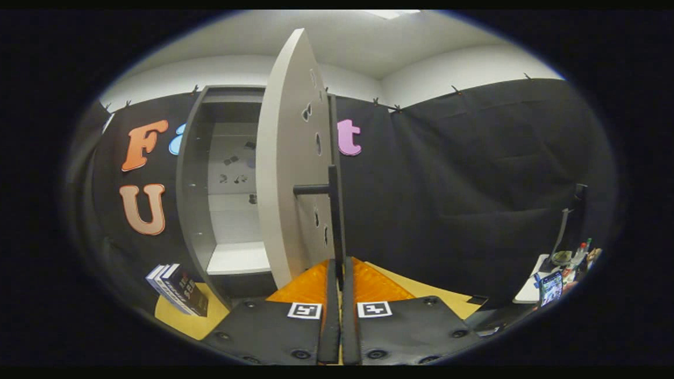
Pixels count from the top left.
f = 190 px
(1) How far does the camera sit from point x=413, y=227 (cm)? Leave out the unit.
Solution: 119.9
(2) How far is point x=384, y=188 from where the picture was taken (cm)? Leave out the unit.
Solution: 122.5
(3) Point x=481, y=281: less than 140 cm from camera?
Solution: yes
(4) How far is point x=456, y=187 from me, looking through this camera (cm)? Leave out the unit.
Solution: 96.6
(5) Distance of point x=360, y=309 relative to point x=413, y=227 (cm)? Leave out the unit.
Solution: 126.2
